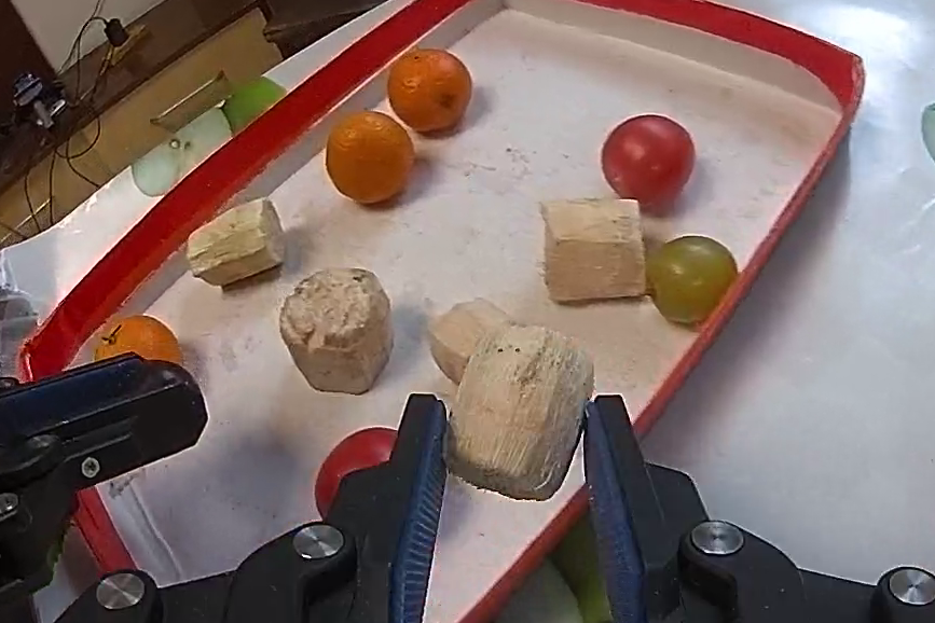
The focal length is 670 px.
Before I do anything, I need to know how wide the green grape located at (693, 273) is. Measure in centimetres. Just the number. 2.4
How much jaw opening does the pale block located at (591, 258) require? Measure in centimetres. Just the number. 2.9
Check which of the tan chunk located at (525, 389) and the green grape located at (693, 273) is farther from the camera. green grape
Depth reading at the pale block located at (591, 258)? Measure in centimetres. Just the number. 19.7
